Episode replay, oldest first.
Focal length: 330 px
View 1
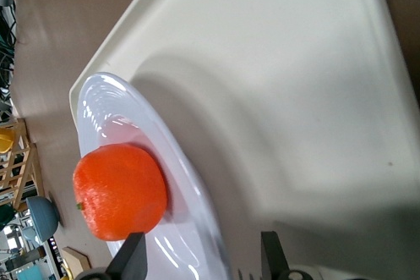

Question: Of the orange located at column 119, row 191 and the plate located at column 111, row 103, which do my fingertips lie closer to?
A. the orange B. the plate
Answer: A. the orange

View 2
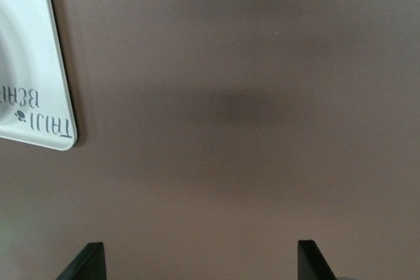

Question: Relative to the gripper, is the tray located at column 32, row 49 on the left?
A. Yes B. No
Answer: A. Yes

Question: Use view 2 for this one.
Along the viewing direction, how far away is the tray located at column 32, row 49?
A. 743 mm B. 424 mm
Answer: B. 424 mm

